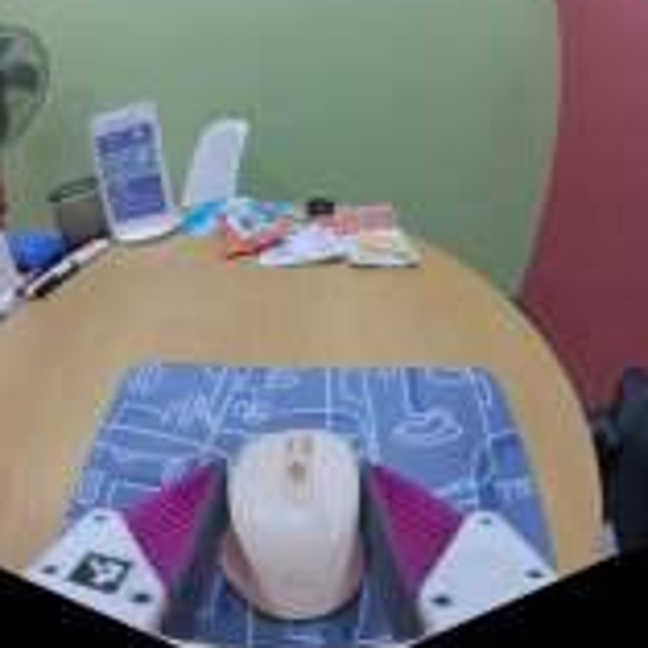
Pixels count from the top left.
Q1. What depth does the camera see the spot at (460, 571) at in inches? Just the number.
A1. 2.9

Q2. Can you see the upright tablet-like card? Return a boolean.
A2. True

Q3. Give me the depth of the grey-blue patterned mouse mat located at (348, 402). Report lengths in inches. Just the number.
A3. 9.9

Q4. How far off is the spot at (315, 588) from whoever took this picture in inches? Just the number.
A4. 5.1

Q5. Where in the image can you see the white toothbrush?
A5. Not in this picture

